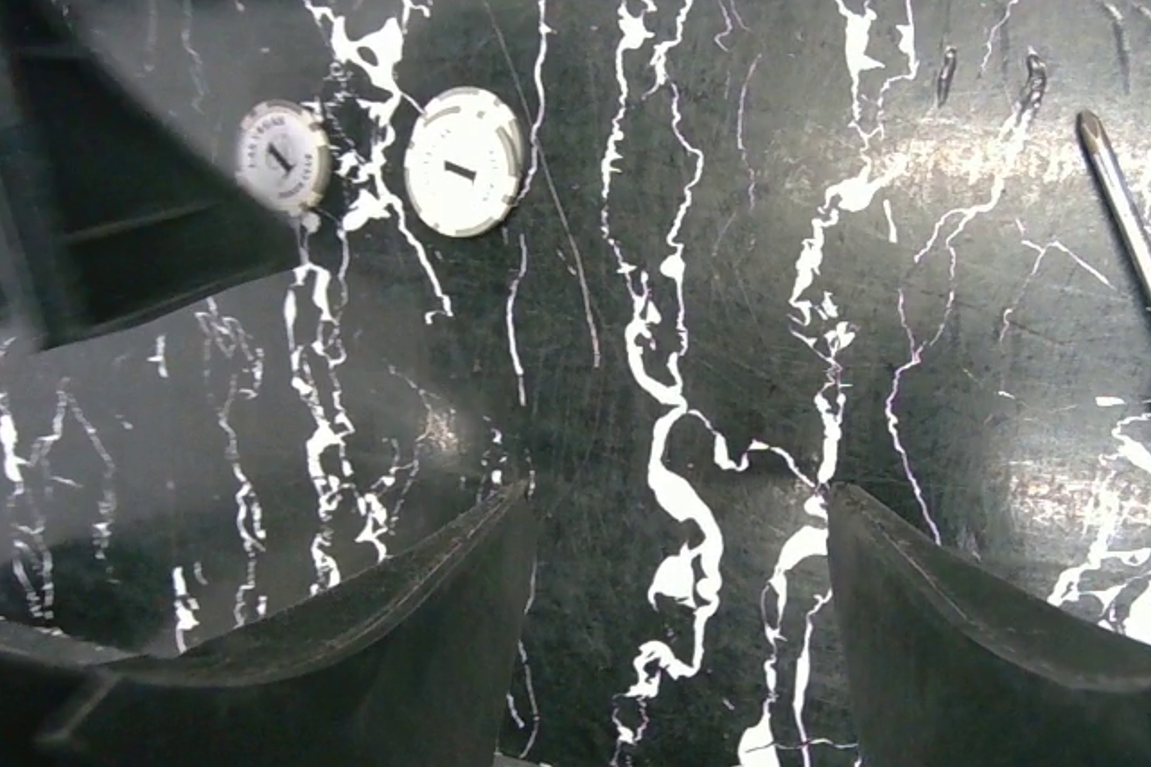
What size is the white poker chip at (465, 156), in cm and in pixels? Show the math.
Physical span ≈ 4.6 cm
Edges: (465, 88), (465, 236)
Span in the image = 236 - 88 = 148 px
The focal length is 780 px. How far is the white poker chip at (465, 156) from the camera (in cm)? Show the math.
Distance from the camera = focal length × physical span / span in the image = 780 × 4.6 / 148 = 24.2 cm
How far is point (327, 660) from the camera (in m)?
0.069
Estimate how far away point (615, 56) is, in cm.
22.9
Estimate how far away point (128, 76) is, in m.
0.286
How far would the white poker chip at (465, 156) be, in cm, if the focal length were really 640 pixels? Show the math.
Distance from the camera = focal length × physical span / span in the image = 640 × 4.6 / 148 = 19.9 cm
